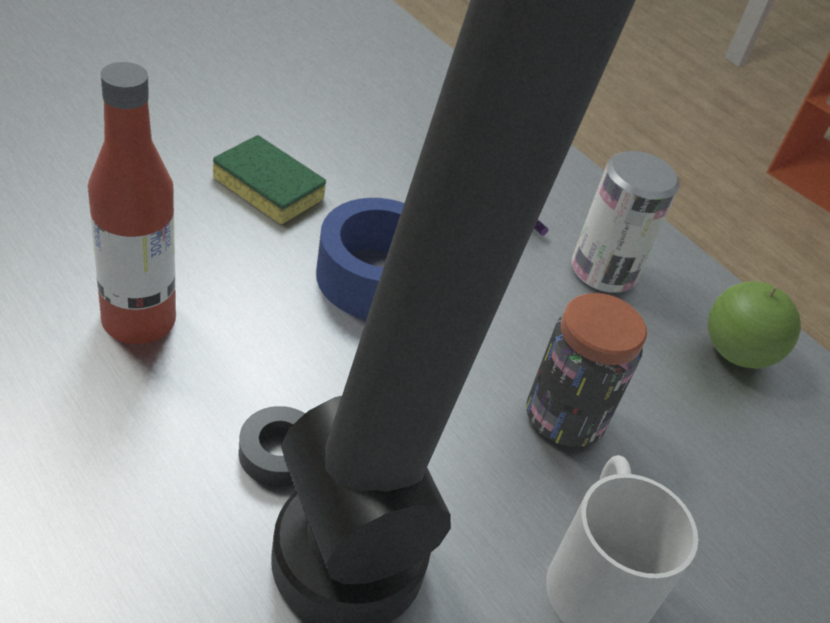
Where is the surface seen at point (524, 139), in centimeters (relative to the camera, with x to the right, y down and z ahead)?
(4.5, -7.1, 39.6)

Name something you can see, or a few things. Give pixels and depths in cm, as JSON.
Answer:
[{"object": "sponge", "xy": [269, 178], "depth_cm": 91.0}, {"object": "jar", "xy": [586, 369], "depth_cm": 70.4}]

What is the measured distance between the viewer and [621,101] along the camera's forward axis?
2559 mm

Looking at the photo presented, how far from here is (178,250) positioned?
0.858 meters

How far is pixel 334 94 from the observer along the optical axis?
3.514 ft

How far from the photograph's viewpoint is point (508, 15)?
1.204ft

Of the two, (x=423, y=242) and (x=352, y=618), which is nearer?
(x=423, y=242)

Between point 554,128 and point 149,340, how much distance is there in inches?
18.80

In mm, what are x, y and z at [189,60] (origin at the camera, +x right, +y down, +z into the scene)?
(-251, -279, 1072)

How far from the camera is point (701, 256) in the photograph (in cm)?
97.3

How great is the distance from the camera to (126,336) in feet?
2.522

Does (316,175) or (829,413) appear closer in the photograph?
(829,413)

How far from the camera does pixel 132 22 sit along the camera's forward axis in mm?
1108

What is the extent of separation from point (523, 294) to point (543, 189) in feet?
1.541

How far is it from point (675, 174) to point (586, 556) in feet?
1.255

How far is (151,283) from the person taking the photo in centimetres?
73.4

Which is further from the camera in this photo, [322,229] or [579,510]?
[322,229]

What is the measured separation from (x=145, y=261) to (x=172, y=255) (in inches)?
1.10
